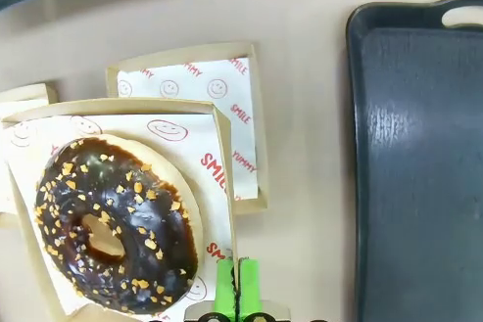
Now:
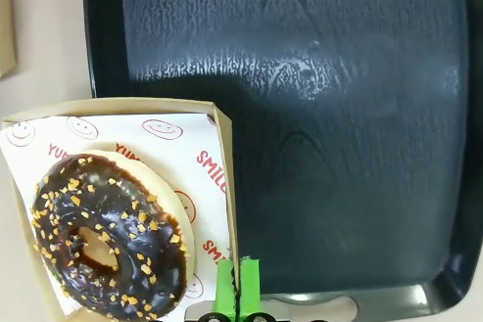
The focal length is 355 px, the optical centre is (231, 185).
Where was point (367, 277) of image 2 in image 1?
out of view
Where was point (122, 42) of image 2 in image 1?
[364, 186]
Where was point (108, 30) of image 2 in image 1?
[359, 179]
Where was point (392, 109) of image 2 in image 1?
out of view
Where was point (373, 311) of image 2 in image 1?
out of view
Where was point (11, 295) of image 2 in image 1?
out of view
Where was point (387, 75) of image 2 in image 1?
out of view
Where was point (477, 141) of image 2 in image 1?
out of view
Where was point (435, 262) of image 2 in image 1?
out of view
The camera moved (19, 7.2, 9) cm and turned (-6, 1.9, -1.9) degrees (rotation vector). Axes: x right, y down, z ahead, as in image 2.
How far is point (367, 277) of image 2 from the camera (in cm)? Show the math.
In image 1: out of view, so can't triangulate
Estimated depth ≈ 28.0 cm
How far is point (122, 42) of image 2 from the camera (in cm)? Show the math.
In image 1: (364, 186)
Lens distortion: too large to triangulate
Estimated depth ≈ 22.8 cm
